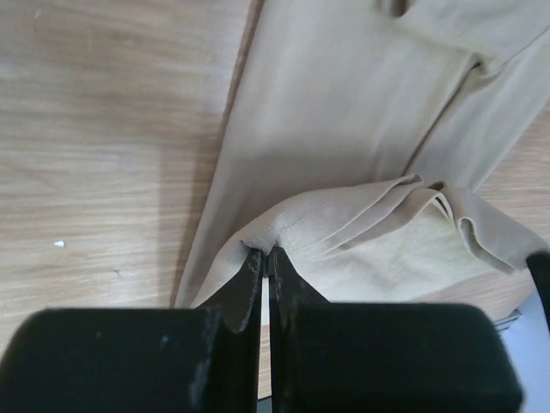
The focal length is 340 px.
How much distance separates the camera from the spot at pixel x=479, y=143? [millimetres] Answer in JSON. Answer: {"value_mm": 244}
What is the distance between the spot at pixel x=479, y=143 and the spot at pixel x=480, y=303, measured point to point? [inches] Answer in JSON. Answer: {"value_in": 15}
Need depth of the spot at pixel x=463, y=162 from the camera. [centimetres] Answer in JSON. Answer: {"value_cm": 25}
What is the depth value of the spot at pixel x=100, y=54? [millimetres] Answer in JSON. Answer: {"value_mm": 128}
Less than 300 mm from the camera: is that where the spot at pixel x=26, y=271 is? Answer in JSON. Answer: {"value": true}
